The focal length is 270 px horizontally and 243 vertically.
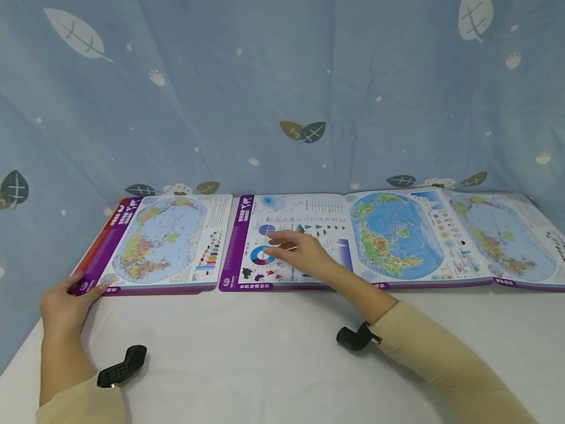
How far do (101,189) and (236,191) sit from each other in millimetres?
292

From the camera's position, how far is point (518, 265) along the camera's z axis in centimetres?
49.3

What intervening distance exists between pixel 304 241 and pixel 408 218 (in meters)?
0.284

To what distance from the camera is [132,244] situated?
58.3cm

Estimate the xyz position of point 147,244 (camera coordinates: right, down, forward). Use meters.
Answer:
(-0.281, 0.074, 0.583)

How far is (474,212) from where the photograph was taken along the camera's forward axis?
1.956 ft

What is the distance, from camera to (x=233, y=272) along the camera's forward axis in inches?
20.45

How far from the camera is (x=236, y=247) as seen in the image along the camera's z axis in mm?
565

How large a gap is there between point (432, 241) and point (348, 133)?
0.291 m

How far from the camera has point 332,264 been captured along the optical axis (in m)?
0.409

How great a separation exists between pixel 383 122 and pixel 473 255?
0.324 m

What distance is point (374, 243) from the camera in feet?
1.778

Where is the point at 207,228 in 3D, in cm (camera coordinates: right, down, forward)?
(-16.3, 4.0, 60.7)

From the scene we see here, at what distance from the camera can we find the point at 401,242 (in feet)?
1.758

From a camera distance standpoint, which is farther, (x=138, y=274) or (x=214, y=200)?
(x=214, y=200)

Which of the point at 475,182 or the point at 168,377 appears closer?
the point at 168,377

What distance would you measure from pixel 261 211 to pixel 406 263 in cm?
33.1

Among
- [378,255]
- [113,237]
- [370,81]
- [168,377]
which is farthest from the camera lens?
[113,237]

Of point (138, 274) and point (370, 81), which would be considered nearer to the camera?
point (370, 81)

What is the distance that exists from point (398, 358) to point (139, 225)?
0.573m

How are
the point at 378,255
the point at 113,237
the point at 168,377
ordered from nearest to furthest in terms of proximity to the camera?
the point at 168,377
the point at 378,255
the point at 113,237

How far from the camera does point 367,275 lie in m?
0.495

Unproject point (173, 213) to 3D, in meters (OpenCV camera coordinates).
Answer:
(-0.254, 0.004, 0.648)
